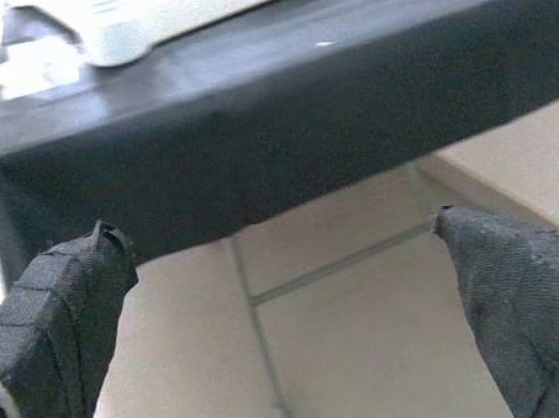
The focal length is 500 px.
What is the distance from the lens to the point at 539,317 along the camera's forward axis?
0.076 meters

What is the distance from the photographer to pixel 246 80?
0.343 m

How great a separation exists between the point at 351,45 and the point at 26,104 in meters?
0.245

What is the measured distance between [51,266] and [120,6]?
354 millimetres

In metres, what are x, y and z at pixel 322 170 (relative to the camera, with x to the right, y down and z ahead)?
(0.032, -0.029, 0.373)

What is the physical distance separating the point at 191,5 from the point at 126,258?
37.3cm

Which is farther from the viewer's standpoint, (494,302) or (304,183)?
(304,183)

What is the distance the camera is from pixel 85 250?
0.087 meters

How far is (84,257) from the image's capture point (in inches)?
3.32

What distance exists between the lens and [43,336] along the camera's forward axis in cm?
6.6

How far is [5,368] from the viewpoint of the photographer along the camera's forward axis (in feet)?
0.197

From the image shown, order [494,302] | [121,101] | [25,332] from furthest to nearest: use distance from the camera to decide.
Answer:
[121,101] > [494,302] > [25,332]

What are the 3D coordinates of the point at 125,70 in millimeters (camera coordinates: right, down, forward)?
(-123, -110, 387)

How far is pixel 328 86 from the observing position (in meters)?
0.356

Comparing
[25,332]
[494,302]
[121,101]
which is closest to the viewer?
[25,332]

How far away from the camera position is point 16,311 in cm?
6.9

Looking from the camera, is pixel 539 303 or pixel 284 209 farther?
pixel 284 209

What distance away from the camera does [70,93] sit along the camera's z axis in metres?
0.366

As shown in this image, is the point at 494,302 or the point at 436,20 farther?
the point at 436,20

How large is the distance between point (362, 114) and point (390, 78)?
0.034 meters

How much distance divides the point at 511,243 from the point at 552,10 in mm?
396

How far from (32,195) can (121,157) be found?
0.200ft

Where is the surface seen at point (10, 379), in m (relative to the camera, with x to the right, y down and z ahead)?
(-0.033, 0.021, 0.060)
